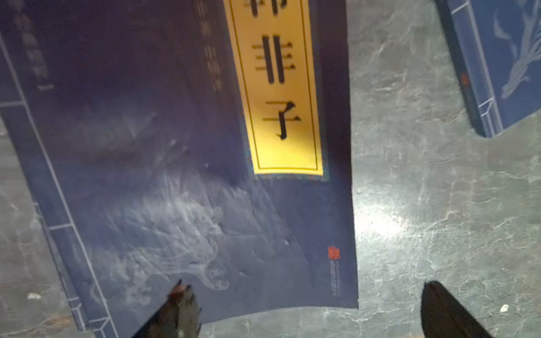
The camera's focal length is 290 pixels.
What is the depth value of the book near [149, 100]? approx. 12.7 centimeters
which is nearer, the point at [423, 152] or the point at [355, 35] the point at [355, 35]
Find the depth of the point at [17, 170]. approx. 14.9 centimeters
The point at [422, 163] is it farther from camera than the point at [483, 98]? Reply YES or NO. YES
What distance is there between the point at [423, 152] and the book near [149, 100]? approx. 14.3 centimeters
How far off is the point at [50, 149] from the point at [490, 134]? approx. 21.6 centimeters
